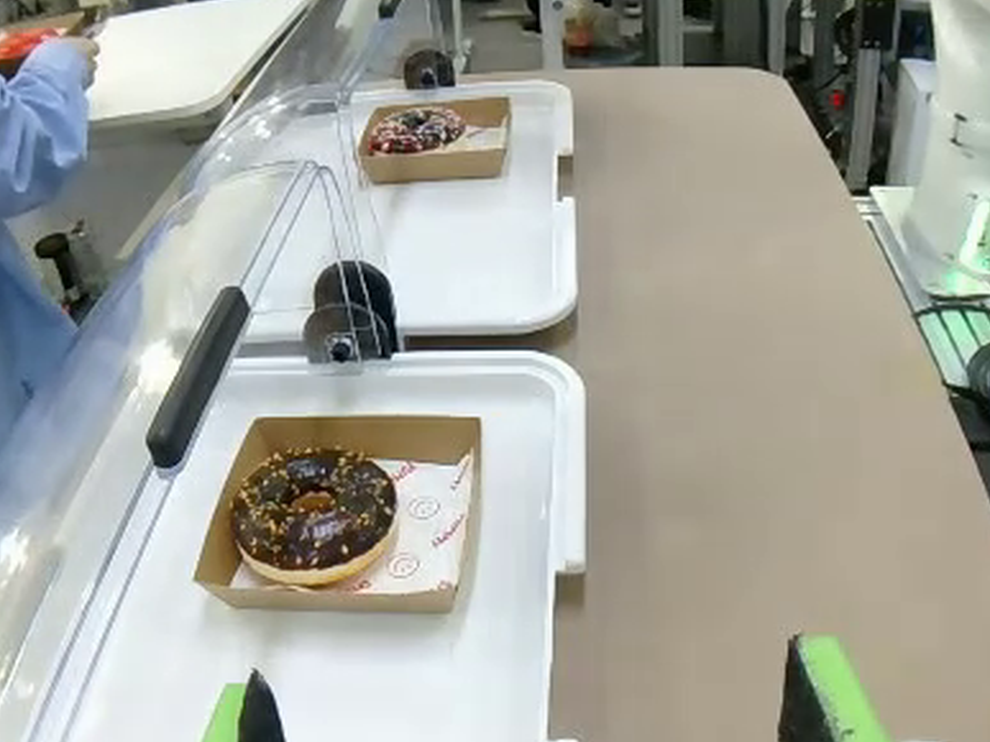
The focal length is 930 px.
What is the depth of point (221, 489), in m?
0.513
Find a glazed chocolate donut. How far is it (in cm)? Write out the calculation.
Location: (310, 518)
Edge pixels: (231, 518), (392, 518)
Apparent size = 392 - 231 = 161 px
Real size ≈ 8.8 cm
Distance = focal length · real size / apparent size = 930 · 8.8 / 161 = 50.8 cm
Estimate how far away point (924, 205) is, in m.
0.919
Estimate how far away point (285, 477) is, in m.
0.522
